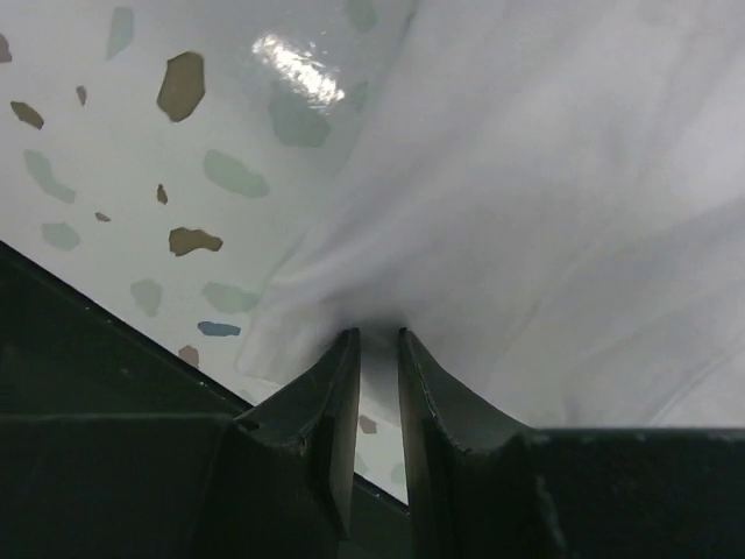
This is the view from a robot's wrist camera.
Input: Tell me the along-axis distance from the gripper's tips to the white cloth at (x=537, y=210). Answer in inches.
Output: ~0.6 in
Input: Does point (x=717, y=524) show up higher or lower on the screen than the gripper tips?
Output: lower
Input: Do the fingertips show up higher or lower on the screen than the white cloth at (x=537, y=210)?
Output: lower
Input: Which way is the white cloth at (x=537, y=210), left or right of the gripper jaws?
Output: right
